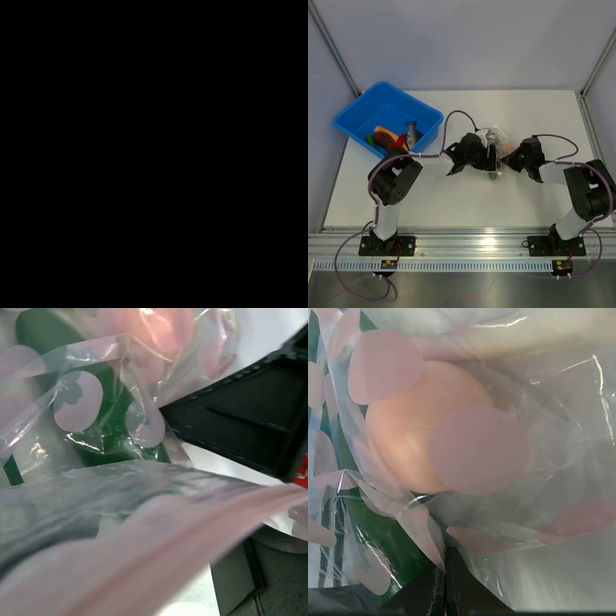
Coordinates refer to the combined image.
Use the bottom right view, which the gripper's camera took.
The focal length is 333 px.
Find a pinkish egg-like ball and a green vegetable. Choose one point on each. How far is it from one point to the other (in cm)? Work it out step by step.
Pinkish egg-like ball: pixel (407, 430), depth ≈ 11.0 cm
Green vegetable: pixel (365, 536), depth ≈ 15.0 cm
Gap across the image ≈ 4.5 cm
Depth gap = 15.0 - 11.0 = 4.0 cm
Distance = √(gap across the image² + depth gap²) = √(4.5² + 4.0²) = 6.0 cm
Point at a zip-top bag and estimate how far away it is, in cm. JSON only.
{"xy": [581, 430], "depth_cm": 10.2}
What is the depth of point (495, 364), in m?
0.108
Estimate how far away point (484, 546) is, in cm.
13.9
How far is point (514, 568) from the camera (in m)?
0.148
